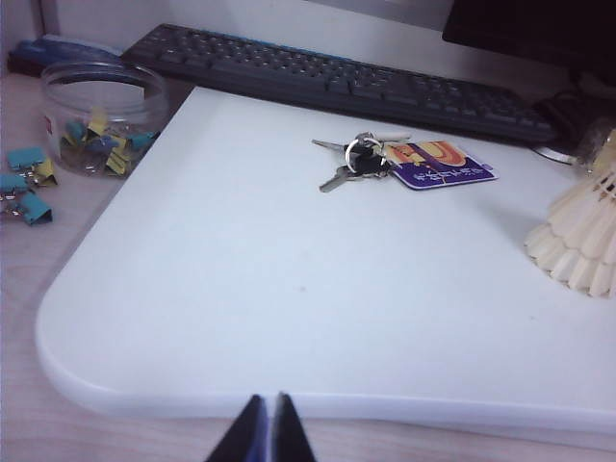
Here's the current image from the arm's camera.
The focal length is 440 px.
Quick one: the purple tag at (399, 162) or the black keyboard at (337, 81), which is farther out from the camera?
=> the black keyboard
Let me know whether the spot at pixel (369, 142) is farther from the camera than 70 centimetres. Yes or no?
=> no
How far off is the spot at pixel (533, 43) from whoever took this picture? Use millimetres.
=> 445 millimetres
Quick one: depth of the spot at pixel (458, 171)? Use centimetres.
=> 38.7 centimetres
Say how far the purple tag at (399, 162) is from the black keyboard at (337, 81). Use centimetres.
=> 13.5 centimetres
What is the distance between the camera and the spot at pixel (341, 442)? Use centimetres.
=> 23.5 centimetres
